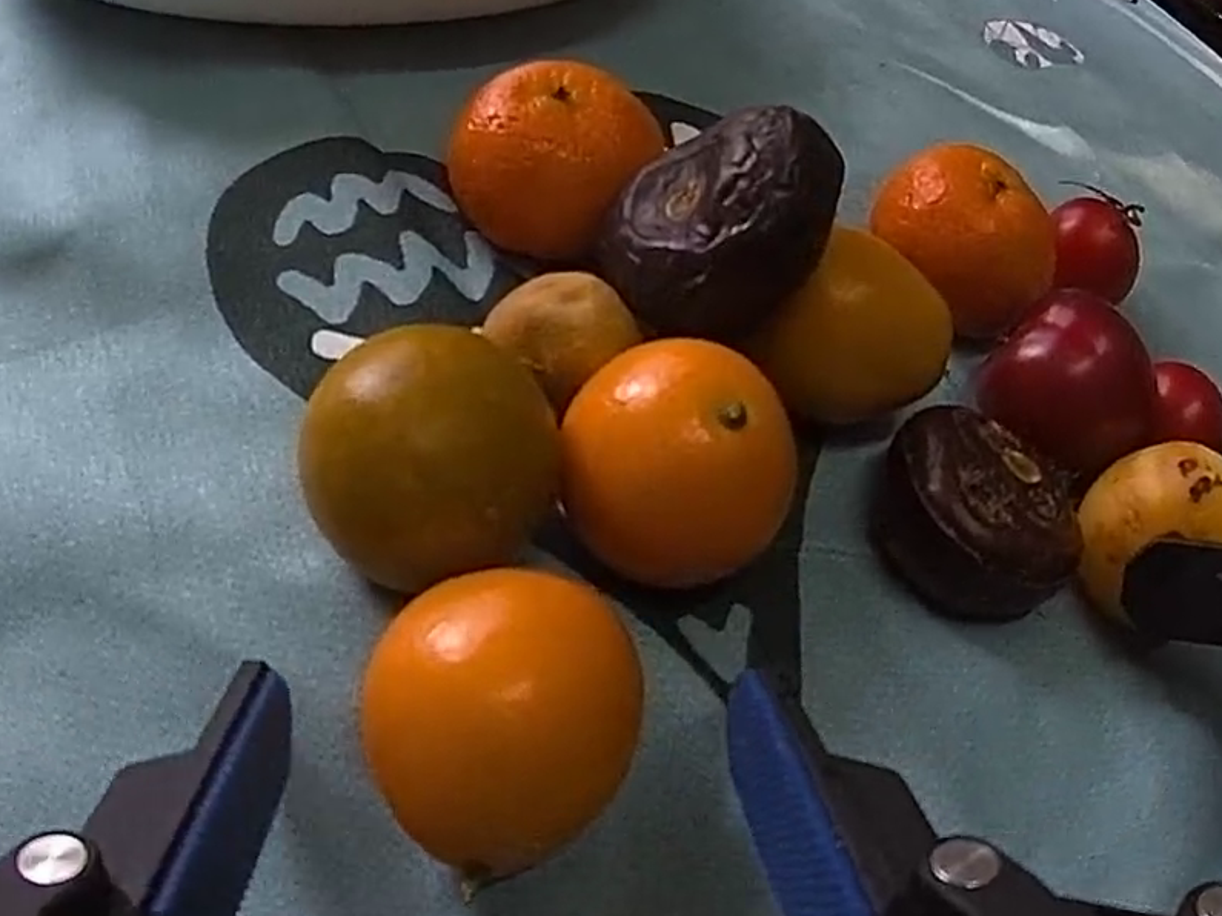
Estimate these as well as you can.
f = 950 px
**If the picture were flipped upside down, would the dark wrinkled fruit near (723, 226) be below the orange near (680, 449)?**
yes

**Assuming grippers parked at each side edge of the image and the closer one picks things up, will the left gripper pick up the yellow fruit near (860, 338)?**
no

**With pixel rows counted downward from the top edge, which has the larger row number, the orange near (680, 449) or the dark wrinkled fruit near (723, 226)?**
the orange

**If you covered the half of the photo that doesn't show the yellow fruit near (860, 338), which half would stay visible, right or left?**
right

